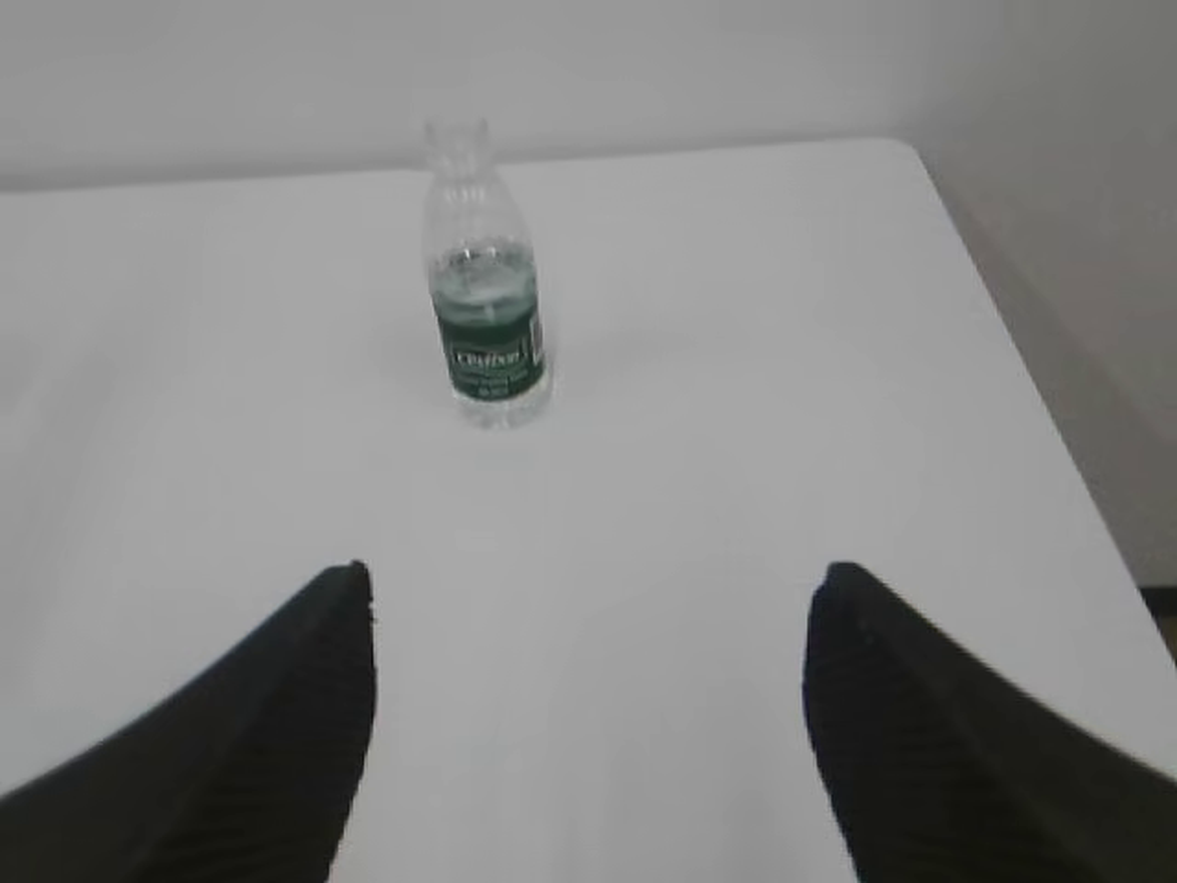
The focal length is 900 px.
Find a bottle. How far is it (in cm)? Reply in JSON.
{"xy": [488, 276], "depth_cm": 45.3}
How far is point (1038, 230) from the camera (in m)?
0.80
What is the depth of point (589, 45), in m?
0.69
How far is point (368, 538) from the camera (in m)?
0.47
